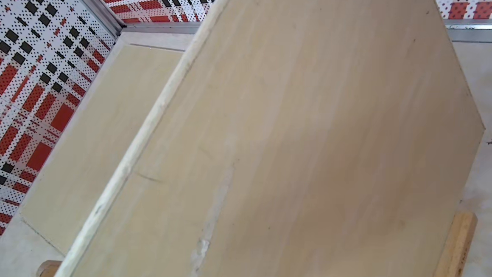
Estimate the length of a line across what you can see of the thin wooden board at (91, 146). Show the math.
Real size ≈ 46.5 cm
Edge pixels: (40, 234), (149, 48)
Size in the image = √((149 - 40)² + (234 - 48)²) = 216 px
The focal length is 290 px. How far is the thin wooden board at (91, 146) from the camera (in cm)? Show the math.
Depth = focal length × real size / size in the image = 290 × 46.5 / 216 = 62.4 cm
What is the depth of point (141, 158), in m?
0.113
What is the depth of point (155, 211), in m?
0.118
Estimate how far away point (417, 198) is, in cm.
23.9
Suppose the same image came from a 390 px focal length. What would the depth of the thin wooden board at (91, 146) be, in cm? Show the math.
Depth = focal length × real size / size in the image = 390 × 46.5 / 216 = 84.0 cm
